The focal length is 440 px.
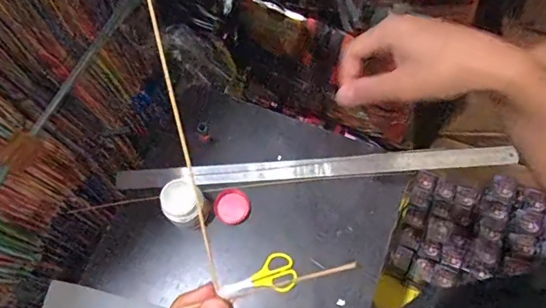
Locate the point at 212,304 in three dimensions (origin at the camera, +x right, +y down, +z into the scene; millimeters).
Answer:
(-38, 93, 273)

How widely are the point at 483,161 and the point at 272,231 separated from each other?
0.345m

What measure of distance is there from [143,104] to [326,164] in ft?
1.176

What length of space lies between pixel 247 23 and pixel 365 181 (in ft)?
1.243

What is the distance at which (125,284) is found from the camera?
25.45 inches

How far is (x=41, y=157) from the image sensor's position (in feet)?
2.048

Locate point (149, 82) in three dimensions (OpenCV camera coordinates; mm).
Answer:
(-225, -131, 801)

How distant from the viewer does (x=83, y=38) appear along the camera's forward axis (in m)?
0.619

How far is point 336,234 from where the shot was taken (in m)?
0.658

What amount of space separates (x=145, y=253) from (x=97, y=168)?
180 mm

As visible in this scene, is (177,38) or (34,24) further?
(177,38)

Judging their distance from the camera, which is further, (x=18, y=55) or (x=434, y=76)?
(x=18, y=55)

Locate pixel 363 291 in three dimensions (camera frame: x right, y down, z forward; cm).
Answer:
(12.8, 19.4, 62.0)

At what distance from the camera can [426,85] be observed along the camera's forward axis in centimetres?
35.2

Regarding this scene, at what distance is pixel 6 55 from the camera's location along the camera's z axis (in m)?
0.507

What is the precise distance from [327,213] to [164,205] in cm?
24.3

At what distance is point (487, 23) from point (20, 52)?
30.71 inches

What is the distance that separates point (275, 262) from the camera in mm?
633

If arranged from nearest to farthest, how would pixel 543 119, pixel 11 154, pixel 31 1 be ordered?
pixel 543 119, pixel 31 1, pixel 11 154

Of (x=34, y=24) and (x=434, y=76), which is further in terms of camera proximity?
(x=34, y=24)

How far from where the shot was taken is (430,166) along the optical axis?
26.88 inches

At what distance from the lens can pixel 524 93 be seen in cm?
33.5

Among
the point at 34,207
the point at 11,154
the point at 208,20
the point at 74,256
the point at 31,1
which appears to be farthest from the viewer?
the point at 208,20
